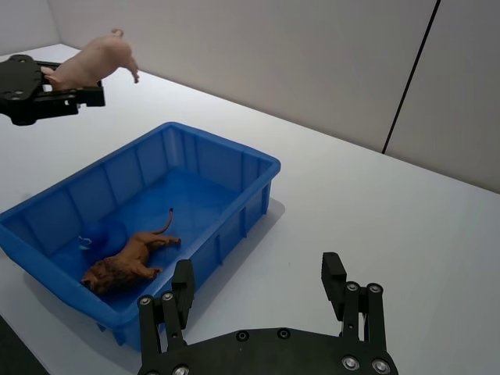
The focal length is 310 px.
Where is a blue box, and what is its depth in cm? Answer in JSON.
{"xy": [214, 180], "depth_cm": 43.4}
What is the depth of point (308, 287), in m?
0.316
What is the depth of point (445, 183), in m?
0.461
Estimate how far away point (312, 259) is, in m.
0.344
